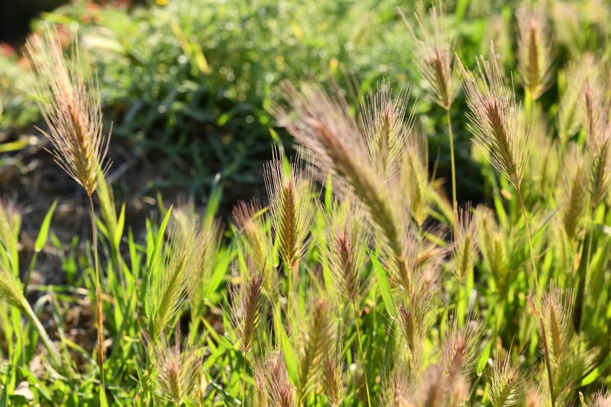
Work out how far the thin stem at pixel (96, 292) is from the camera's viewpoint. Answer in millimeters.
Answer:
503 millimeters
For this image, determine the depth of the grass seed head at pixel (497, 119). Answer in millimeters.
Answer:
481 millimeters
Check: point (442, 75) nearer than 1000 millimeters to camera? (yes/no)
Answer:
yes
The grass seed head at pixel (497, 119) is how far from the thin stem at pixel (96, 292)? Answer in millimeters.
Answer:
228 millimeters
